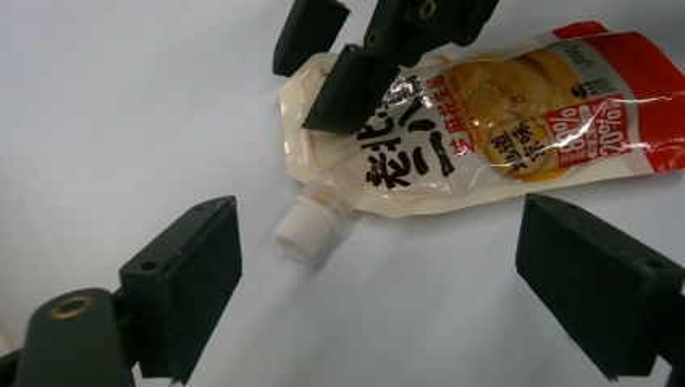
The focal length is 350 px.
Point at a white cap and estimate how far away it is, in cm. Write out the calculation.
Position in the image: (312, 223)
Opposite edges: (290, 255), (323, 205)
Size in the image = sqrt((323 - 290)^2 + (255 - 205)^2) = 60 px
True size: about 2.3 cm
Depth = focal length * true size / size in the image = 350 * 2.3 / 60 = 13.4 cm
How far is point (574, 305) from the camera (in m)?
0.076
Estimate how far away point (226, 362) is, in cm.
11.9
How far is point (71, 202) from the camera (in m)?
0.157
